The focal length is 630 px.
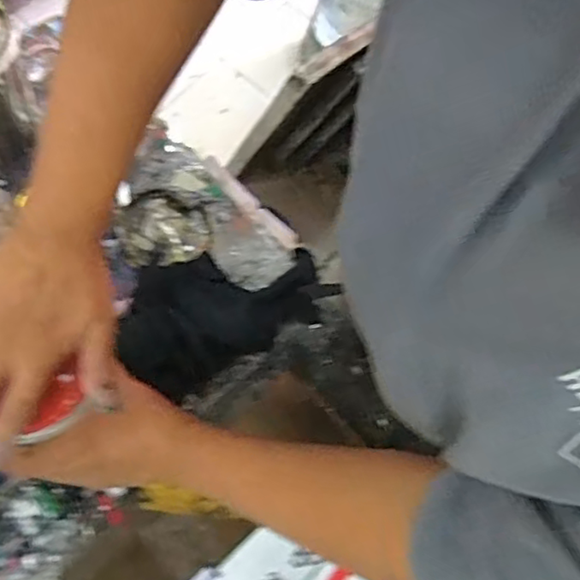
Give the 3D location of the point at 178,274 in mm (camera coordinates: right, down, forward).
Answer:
(-115, -16, 633)

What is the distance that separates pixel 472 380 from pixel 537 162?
10.0 cm

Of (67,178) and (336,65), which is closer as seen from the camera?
(67,178)

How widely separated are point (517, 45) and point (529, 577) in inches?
9.26

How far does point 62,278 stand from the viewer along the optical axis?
41.6 cm

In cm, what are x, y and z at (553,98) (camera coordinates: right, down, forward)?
(9.9, -7.2, 25.3)

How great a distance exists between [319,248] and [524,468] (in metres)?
1.406

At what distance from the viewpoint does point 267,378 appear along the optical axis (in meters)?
0.633

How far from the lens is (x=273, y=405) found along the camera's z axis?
623mm

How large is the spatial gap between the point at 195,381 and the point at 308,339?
129mm

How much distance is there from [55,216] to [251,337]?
11.02 inches

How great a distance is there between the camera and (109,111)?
0.392 meters

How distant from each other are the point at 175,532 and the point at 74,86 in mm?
390

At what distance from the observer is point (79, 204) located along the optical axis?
0.412m

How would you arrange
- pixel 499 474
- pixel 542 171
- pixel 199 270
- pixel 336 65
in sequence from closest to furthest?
pixel 542 171 → pixel 499 474 → pixel 199 270 → pixel 336 65

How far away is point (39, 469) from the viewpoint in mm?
457

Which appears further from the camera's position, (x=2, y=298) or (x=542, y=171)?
(x=2, y=298)

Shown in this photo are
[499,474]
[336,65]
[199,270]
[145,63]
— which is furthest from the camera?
[336,65]

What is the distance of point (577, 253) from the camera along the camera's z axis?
0.248 meters

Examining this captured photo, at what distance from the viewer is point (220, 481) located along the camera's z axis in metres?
0.449

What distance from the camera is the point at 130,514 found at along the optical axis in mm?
556

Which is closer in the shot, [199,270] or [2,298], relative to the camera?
[2,298]

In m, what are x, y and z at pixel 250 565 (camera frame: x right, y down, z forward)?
(-0.037, 0.251, 0.560)
